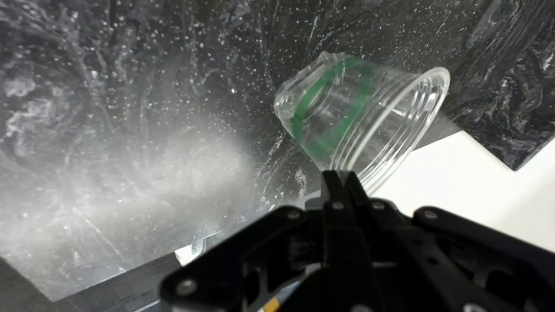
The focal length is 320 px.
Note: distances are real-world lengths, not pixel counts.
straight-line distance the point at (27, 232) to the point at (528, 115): 58.5 cm
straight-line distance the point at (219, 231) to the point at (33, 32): 25.6 cm
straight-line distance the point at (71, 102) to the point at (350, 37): 18.9 cm
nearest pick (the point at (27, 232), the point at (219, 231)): the point at (27, 232)
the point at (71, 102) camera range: 16.5 cm
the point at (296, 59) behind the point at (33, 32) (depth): 9.2 cm
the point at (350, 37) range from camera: 24.2 cm
